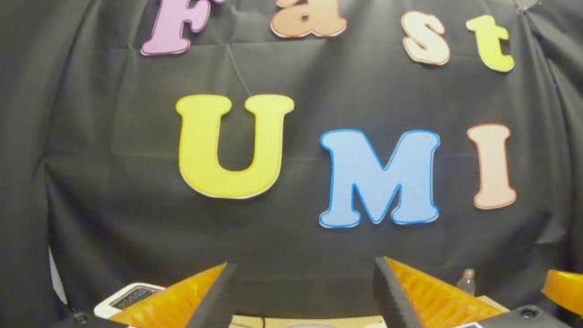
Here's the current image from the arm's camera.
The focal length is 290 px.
The depth of the surface at (x=147, y=186) is 78.6 cm.
Along the camera's viewing axis, the surface at (x=97, y=263) is 75.2 cm out.
The distance between the lens and the surface at (x=297, y=159) is 81.5 cm.
As the crow flies, the surface at (x=473, y=73) to the surface at (x=97, y=263) is 154.1 cm.
The distance between the camera and the surface at (x=482, y=250) comes out to 77.7 cm.
